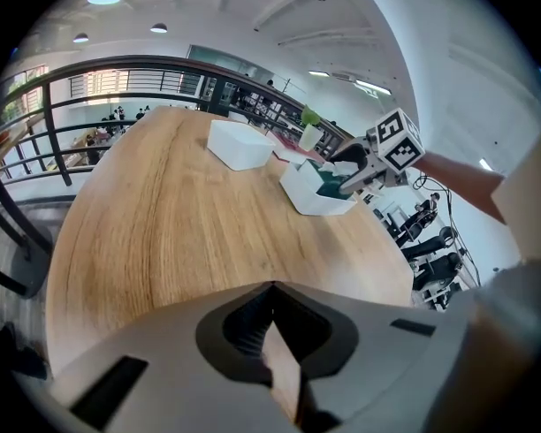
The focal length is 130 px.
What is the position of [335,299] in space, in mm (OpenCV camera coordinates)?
(40, 51, 70)

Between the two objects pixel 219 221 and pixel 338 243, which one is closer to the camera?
pixel 219 221

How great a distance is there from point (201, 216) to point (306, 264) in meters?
0.175

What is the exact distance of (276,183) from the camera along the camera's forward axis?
1.064 ft

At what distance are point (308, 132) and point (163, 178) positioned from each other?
1.710ft

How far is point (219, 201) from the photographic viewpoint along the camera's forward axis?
8.21 inches

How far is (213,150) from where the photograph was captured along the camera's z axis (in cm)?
28.3

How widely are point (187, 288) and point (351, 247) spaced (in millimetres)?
338

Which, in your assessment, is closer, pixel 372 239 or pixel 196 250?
pixel 196 250

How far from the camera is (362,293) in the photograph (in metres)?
0.213

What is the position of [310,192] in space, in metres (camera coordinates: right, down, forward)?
(0.079, -0.048, 0.254)

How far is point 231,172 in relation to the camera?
0.271 metres

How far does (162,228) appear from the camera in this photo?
13.9 cm

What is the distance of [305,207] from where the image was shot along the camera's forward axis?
0.888 ft

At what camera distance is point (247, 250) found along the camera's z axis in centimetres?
17.5

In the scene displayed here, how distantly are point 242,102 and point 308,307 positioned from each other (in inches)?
208.16

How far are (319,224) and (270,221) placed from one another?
0.419 ft

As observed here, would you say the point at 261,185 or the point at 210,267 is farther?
the point at 261,185

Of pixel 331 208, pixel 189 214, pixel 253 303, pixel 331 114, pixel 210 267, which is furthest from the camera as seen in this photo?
pixel 331 114

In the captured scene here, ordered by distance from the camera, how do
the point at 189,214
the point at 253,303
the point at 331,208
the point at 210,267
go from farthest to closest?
the point at 331,208
the point at 189,214
the point at 210,267
the point at 253,303

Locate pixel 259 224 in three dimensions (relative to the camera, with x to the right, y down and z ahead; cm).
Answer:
(-1.8, 1.2, 21.5)

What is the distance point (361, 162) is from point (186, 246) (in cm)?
38.7

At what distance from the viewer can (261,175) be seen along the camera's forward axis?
318 millimetres
